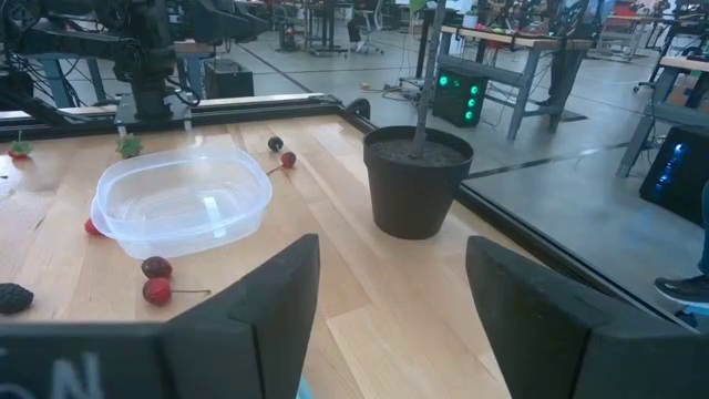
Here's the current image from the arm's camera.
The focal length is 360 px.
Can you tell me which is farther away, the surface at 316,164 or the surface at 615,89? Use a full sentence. Looking at the surface at 316,164 and the surface at 615,89, the one further back is the surface at 615,89.
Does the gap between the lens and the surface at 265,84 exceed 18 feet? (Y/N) N
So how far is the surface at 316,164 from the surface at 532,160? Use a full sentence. The surface at 316,164 and the surface at 532,160 are 8.6 feet apart.
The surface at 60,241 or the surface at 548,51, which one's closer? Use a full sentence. Between the surface at 548,51 and the surface at 60,241, the one more in the foreground is the surface at 60,241.
